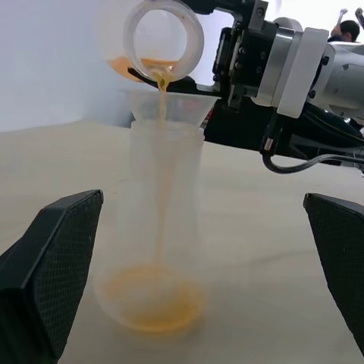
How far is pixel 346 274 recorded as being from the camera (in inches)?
2.98

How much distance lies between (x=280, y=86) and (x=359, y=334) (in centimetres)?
17.7

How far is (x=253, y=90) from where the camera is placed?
218 millimetres

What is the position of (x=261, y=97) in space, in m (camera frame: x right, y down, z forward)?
(0.058, -0.062, 0.217)

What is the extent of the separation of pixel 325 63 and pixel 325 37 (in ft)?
0.081

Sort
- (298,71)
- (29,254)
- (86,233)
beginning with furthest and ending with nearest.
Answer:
(298,71)
(86,233)
(29,254)

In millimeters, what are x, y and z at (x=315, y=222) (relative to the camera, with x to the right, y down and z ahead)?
(43, 13, 96)

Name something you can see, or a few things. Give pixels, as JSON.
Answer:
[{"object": "bottle", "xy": [158, 227]}, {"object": "funnel", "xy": [168, 105]}]

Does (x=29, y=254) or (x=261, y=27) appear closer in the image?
(x=29, y=254)

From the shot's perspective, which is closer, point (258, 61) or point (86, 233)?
point (86, 233)

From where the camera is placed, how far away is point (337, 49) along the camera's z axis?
0.221 m

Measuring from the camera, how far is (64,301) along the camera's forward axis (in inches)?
2.74

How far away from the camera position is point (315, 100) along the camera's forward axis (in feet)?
0.777

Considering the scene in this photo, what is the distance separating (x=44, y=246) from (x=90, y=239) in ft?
0.087

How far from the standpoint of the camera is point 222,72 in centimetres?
22.6

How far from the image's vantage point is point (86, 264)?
8.5 cm

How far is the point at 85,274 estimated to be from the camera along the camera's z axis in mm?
84
